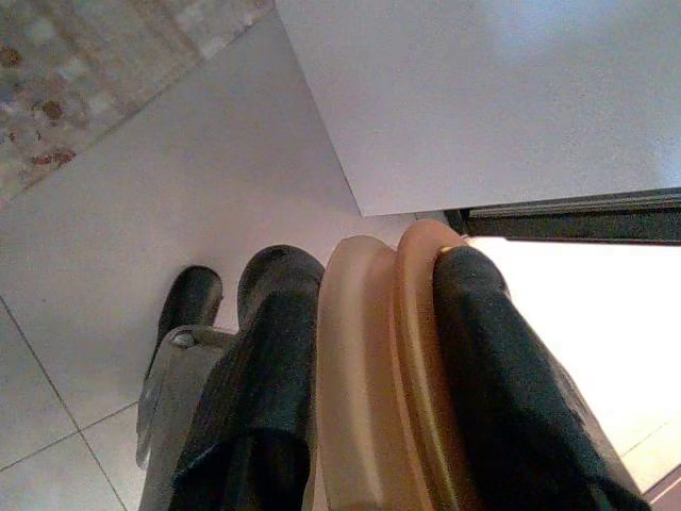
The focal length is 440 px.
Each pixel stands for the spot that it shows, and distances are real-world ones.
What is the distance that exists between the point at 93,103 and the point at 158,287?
25.7cm

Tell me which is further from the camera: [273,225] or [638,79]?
[273,225]

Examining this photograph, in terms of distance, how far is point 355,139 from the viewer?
552 mm

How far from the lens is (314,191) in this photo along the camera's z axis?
2.091ft

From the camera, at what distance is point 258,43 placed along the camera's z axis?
602 mm

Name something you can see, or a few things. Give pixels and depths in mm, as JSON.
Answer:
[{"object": "orange-lidded container", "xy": [383, 372], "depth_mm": 68}]

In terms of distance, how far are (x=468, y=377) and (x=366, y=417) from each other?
0.053ft

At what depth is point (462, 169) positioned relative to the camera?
0.377m

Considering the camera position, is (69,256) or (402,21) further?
(69,256)

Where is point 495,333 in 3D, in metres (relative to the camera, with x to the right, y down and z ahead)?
(0.023, 0.012, 0.064)

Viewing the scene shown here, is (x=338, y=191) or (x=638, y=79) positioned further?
(x=338, y=191)

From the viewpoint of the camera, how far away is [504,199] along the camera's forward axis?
346 mm

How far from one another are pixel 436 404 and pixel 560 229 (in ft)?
1.711

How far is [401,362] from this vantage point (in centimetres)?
6.9

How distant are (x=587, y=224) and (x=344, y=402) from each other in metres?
0.493

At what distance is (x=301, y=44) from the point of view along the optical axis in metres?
0.576

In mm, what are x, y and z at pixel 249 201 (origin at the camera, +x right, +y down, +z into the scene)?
(-136, -75, 616)

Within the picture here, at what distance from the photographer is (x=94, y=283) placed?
568mm
